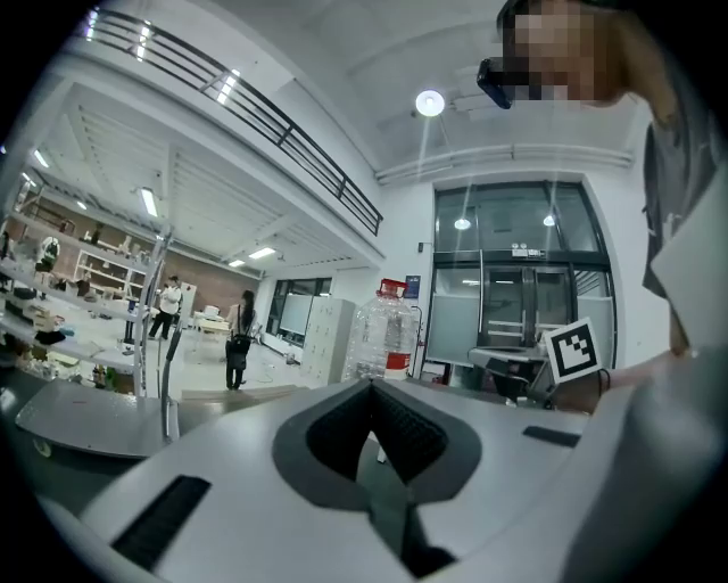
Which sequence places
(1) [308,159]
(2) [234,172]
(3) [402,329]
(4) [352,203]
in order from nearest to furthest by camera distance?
(3) [402,329] → (2) [234,172] → (1) [308,159] → (4) [352,203]

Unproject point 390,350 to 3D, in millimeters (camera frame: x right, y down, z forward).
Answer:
(81, 191, 574)

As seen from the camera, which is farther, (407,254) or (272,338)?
(272,338)

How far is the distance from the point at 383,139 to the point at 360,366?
4658mm

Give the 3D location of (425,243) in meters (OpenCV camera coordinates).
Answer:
(1.144, -1.003, 3.185)

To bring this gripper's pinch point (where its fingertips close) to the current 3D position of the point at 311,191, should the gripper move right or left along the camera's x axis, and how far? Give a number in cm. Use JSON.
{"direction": "left", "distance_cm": 73.0}

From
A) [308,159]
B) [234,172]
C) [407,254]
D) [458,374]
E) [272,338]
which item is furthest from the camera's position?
[272,338]

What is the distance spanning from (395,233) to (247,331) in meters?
3.304

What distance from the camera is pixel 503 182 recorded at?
2.783m

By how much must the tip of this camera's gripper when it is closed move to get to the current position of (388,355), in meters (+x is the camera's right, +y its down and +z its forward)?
(0.064, 0.156, 0.457)

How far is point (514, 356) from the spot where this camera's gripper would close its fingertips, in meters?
0.222

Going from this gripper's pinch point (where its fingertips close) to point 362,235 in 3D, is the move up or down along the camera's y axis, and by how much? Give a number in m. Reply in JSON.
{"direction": "up", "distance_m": 1.085}

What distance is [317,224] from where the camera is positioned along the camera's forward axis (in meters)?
2.255

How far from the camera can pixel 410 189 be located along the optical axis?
3.689 metres

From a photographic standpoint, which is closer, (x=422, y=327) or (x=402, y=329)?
(x=402, y=329)

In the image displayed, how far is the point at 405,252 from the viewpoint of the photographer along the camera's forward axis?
11.105 feet

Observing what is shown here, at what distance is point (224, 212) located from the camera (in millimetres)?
2450

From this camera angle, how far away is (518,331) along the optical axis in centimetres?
222.7

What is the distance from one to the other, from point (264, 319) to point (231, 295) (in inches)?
58.29

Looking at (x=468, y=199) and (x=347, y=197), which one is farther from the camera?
(x=468, y=199)

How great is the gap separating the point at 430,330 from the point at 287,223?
3105mm

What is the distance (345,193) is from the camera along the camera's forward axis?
288.0 centimetres

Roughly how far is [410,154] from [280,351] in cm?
652.3

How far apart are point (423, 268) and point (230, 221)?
12.829ft

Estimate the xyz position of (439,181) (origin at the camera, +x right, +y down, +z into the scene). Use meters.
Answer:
(1.641, -2.565, 3.335)

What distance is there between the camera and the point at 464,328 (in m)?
2.739

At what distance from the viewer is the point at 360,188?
11.159 feet
